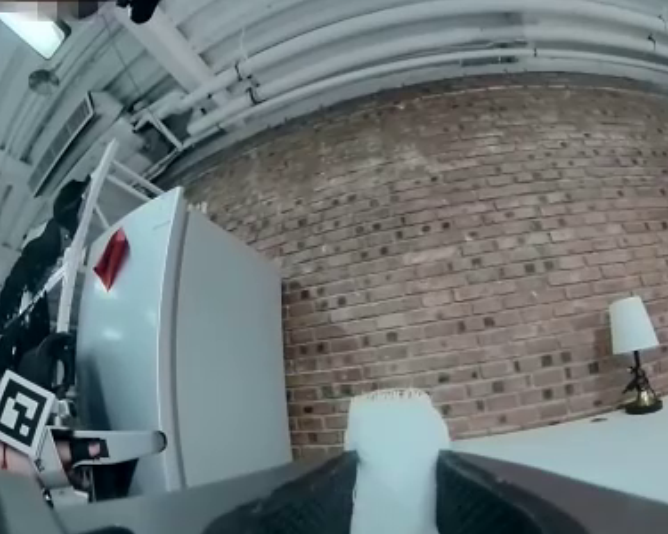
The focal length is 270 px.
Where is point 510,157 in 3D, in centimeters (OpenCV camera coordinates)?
(74.2, -52.4, 102.6)

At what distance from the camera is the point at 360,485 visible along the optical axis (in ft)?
0.306

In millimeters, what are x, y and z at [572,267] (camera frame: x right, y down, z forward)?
(871, -40, 767)

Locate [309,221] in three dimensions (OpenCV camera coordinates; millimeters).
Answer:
(-116, -208, 1280)

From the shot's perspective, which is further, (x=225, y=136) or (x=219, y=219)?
(x=225, y=136)

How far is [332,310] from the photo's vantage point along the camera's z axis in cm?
107.6

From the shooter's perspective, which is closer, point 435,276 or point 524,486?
point 524,486

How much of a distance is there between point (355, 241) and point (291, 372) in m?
0.604

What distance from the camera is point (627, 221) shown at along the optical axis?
0.726m

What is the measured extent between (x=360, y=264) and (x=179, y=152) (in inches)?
61.44

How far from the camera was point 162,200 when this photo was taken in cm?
71.7

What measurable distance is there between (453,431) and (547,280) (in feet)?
2.161

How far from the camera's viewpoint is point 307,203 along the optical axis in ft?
4.345

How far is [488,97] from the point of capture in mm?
1198

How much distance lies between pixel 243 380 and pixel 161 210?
1.714 feet

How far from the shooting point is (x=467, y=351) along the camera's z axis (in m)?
0.819

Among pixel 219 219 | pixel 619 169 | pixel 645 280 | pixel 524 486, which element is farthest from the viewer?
pixel 219 219

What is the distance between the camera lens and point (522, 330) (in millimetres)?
767

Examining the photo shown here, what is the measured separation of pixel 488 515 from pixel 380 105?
168.0 cm

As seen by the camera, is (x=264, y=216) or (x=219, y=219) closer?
(x=264, y=216)

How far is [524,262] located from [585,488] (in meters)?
1.028

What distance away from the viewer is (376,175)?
1.235m

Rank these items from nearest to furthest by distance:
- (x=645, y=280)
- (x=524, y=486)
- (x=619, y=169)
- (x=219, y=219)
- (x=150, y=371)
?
1. (x=524, y=486)
2. (x=150, y=371)
3. (x=645, y=280)
4. (x=619, y=169)
5. (x=219, y=219)
